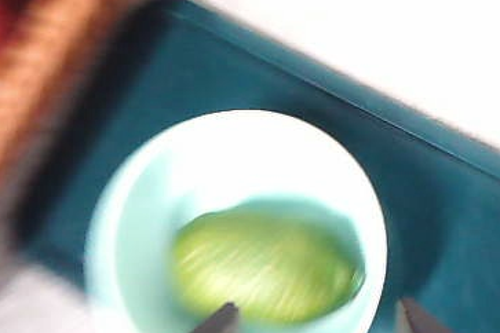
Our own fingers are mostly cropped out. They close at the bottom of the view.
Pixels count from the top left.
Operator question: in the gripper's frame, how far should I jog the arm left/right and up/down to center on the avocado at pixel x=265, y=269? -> left: 2.1 cm; down: 5.5 cm
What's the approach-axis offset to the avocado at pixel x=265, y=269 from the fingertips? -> roughly 11.5 cm
